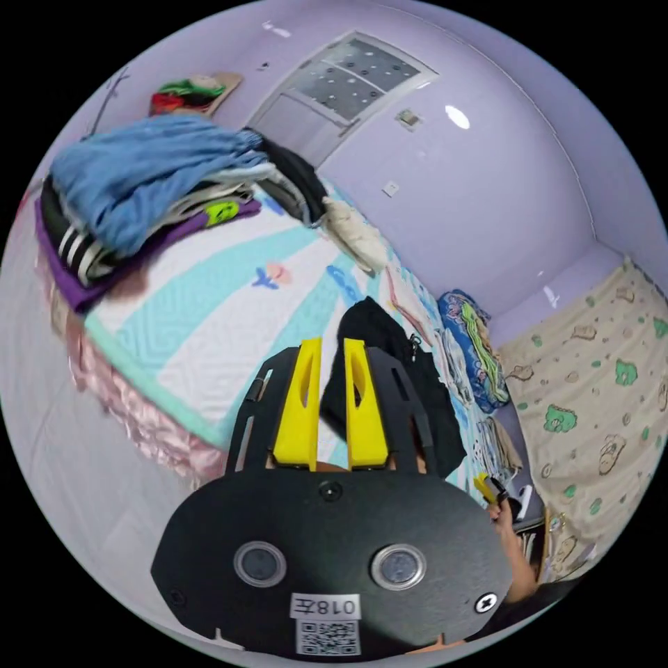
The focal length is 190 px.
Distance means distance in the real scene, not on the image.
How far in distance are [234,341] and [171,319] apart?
11.3 centimetres

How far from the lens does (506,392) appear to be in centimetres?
160.9

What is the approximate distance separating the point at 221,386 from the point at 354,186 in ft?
7.968

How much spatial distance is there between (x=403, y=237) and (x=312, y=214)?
5.685ft

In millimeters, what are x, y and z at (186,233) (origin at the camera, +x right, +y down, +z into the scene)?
(-328, -234, 309)

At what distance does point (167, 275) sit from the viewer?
0.842 ft

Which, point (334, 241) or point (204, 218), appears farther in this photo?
point (334, 241)

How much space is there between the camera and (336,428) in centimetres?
38.9

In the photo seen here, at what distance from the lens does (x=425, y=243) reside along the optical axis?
2.025 meters

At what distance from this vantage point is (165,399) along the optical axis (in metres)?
0.196

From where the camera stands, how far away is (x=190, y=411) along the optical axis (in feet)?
0.718

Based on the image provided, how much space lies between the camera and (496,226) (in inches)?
64.02

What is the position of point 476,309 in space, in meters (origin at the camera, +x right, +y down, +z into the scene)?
(1.874, -0.420, 2.218)

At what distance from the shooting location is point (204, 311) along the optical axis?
11.24 inches

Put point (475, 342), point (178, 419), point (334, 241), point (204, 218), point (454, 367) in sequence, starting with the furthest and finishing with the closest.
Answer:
point (475, 342), point (454, 367), point (334, 241), point (204, 218), point (178, 419)

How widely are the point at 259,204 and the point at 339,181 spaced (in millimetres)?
1921

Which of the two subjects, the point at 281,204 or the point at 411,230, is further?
the point at 411,230

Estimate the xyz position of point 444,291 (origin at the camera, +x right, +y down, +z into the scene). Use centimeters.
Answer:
(143.5, -66.5, 232.0)

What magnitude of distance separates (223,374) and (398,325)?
0.722 metres

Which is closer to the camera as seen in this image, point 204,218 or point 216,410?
point 216,410

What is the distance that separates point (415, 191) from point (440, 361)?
1.880 m

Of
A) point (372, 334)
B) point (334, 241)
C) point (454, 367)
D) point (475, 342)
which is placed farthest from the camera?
point (475, 342)

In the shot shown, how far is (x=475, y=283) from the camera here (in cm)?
214.2
